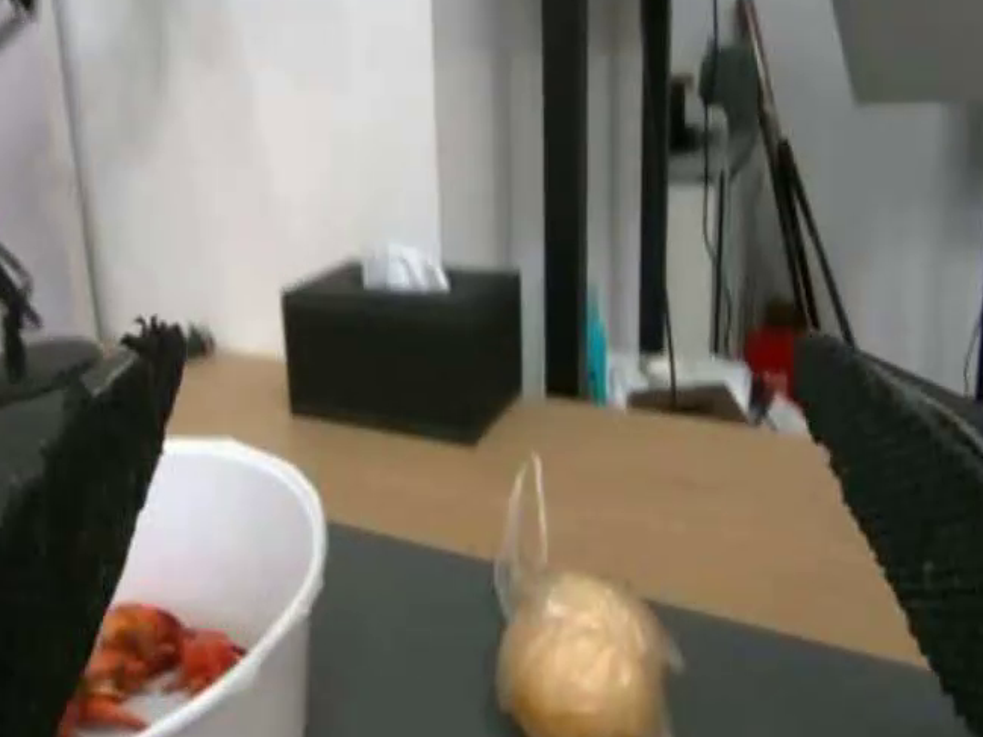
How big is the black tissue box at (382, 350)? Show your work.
True size ≈ 22.5 cm
Edges: (285, 344), (519, 359)
Size in pixels = √((519 − 285)² + (359 − 344)²) = 234 px
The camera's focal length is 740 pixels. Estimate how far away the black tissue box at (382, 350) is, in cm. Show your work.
Depth = focal length × true size ÷ size in pixels = 740 × 22.5 ÷ 234 = 71.2 cm
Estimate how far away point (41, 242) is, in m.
0.99
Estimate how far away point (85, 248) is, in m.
0.99
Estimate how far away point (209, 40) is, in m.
0.85
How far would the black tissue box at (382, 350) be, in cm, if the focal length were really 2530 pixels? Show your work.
Depth = focal length × true size ÷ size in pixels = 2530 × 22.5 ÷ 234 = 243.3 cm
